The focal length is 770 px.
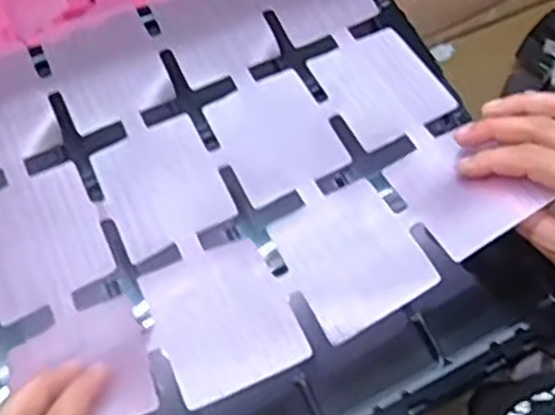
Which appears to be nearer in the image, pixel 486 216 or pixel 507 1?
pixel 486 216

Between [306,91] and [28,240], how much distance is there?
20.5 cm

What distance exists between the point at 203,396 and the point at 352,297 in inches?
3.84

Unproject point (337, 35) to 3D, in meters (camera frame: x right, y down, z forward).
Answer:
(0.044, -0.127, 0.551)

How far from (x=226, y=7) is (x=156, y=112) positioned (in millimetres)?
100

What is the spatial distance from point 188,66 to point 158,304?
17.8cm

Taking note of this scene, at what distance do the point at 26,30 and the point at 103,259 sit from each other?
40.6 centimetres

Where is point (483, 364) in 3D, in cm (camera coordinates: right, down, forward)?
(12.7, 9.5, 48.2)

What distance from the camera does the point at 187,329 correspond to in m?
0.444

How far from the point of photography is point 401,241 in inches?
18.07

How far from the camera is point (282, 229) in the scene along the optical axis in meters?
0.483

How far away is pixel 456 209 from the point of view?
0.455 m

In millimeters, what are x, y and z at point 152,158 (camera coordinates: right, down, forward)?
(-83, -33, 515)

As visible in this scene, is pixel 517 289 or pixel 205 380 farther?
pixel 517 289

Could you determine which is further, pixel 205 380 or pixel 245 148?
pixel 245 148

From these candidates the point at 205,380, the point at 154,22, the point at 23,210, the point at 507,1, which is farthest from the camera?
the point at 507,1

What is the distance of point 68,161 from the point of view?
516mm

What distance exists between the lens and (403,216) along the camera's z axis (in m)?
0.468

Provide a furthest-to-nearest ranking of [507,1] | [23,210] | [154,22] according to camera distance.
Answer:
[507,1]
[154,22]
[23,210]

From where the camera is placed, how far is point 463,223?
1.463ft

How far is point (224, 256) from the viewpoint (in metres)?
0.473

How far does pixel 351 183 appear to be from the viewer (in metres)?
0.491

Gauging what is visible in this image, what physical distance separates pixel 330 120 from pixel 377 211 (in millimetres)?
78
